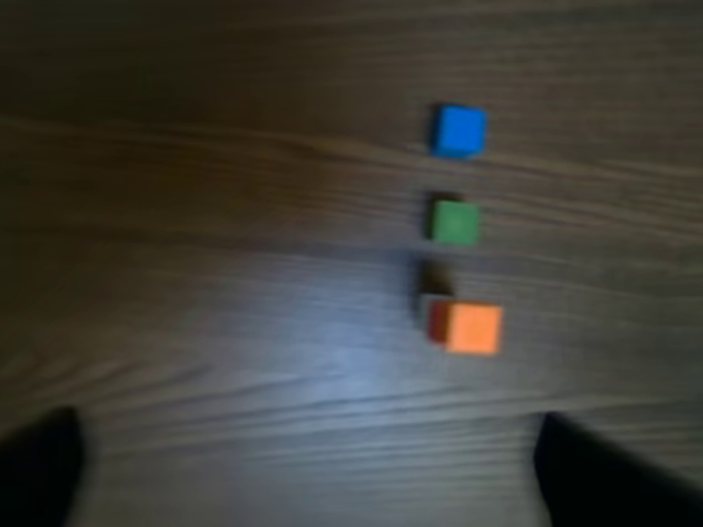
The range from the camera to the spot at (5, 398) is 306 mm.
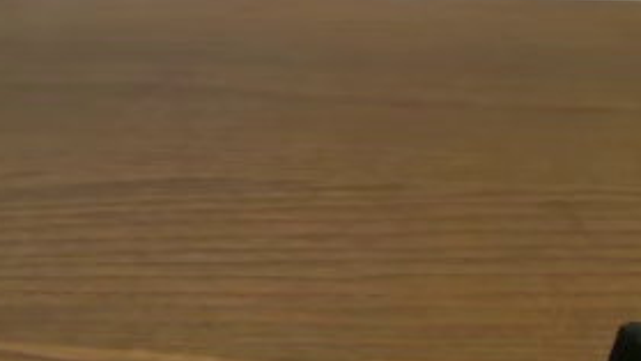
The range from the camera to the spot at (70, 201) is 393 mm.
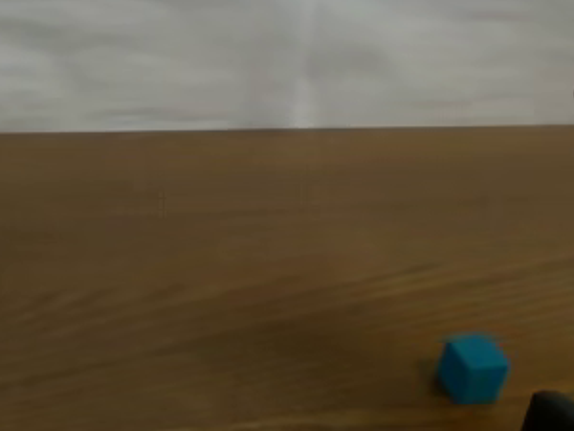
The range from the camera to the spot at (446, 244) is 517 mm.
